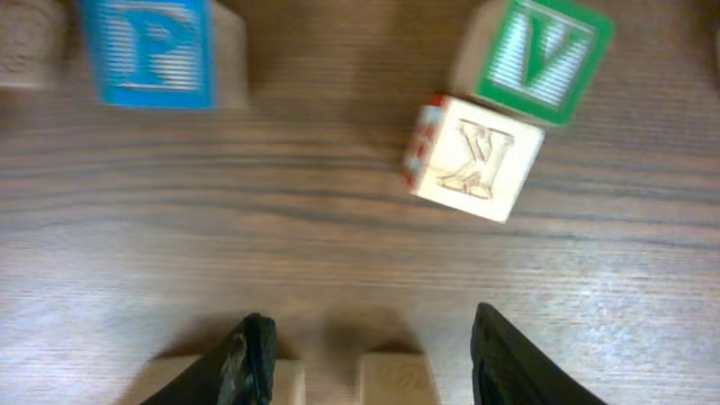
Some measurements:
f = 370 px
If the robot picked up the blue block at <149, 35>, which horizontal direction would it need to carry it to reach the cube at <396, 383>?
right
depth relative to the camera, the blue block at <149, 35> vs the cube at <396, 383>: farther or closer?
closer
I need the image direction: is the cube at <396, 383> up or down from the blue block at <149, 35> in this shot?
down
